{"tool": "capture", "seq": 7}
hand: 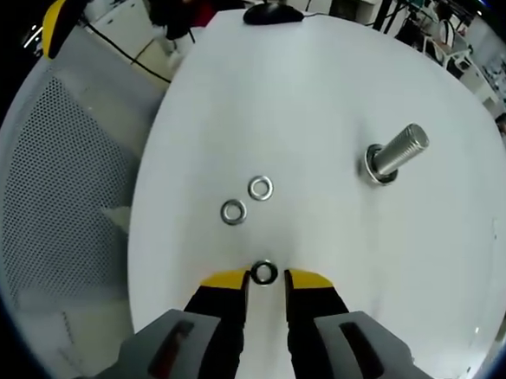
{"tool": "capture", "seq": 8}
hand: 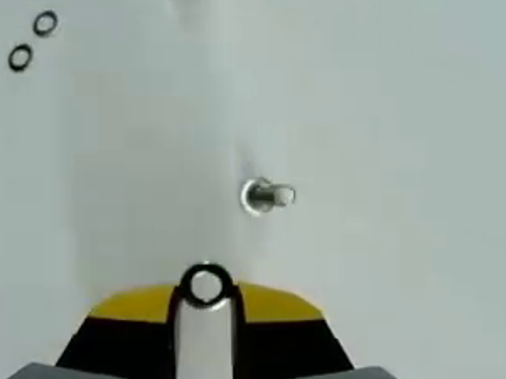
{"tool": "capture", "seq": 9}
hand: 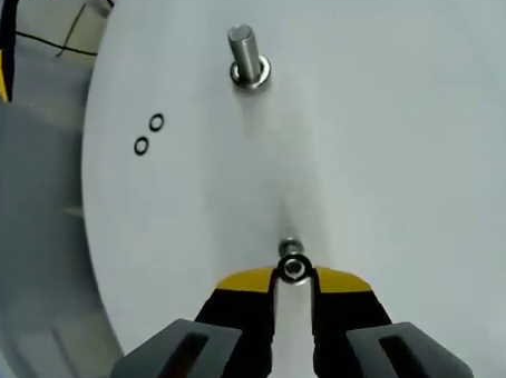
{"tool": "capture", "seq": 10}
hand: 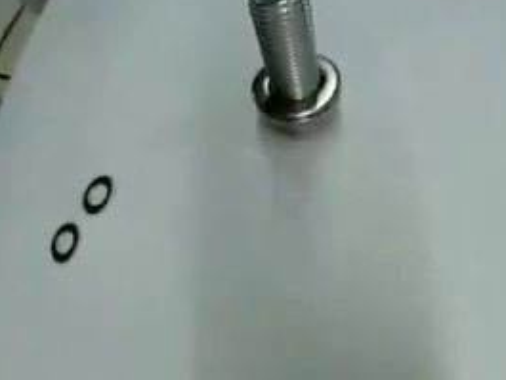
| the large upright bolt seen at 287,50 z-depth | 13.3 centimeters |
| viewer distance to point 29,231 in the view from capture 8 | 17.4 centimeters |
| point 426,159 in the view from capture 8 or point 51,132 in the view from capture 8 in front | point 51,132 in the view from capture 8 |
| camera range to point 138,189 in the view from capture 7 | 14.2 centimeters |
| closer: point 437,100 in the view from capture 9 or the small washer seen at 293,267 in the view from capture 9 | the small washer seen at 293,267 in the view from capture 9 |
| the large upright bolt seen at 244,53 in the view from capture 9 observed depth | 14.7 centimeters |
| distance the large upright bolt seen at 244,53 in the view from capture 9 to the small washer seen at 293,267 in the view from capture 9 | 14.4 centimeters |
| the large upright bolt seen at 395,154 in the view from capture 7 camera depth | 9.3 centimeters |
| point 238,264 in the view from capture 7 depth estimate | 12.2 centimeters |
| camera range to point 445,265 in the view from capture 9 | 15.8 centimeters |
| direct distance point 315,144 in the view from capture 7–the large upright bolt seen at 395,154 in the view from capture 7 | 6.7 centimeters |
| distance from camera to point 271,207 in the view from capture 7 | 13.2 centimeters |
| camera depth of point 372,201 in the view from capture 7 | 12.9 centimeters |
